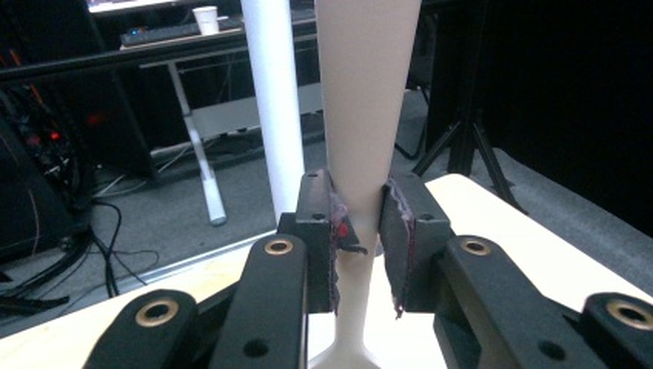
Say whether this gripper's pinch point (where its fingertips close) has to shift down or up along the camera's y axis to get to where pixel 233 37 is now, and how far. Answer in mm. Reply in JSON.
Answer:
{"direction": "up", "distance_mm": 422}

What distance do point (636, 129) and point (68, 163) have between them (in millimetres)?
2281

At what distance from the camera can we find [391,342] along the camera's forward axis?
14.96 inches

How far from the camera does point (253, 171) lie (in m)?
1.797

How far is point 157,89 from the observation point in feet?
5.862

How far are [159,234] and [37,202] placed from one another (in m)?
0.436

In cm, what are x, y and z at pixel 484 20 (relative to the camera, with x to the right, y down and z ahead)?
(59.8, -62.5, 126.0)

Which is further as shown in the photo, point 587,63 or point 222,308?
point 587,63

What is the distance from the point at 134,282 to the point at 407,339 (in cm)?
117.3

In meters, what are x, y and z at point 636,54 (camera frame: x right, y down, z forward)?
(1.038, -0.437, 1.114)

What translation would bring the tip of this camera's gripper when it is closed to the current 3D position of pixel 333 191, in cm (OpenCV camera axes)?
(-0.8, 0.0, -1.5)

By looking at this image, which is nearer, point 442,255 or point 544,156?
point 442,255

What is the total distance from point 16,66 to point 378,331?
3.217ft

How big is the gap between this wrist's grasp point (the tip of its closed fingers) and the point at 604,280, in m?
0.483

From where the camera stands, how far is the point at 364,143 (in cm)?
8.4

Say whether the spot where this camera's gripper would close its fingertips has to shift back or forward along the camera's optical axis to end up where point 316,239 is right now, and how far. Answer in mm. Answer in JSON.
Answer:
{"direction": "back", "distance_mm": 32}

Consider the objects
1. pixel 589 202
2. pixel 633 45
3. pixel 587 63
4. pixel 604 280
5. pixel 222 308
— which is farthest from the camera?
pixel 589 202

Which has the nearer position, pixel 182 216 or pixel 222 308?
pixel 222 308

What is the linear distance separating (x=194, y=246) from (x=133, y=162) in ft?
1.979

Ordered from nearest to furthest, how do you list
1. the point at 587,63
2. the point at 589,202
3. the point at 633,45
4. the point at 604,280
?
the point at 604,280 → the point at 633,45 → the point at 587,63 → the point at 589,202

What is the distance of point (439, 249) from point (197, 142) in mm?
1643

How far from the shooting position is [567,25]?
127.3 centimetres

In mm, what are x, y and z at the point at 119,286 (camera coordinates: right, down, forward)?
(-756, 372, 1209)

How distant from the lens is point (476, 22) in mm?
1285

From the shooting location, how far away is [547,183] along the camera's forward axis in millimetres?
1581

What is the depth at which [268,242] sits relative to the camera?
0.075 metres

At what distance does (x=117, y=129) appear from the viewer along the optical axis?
1506 mm
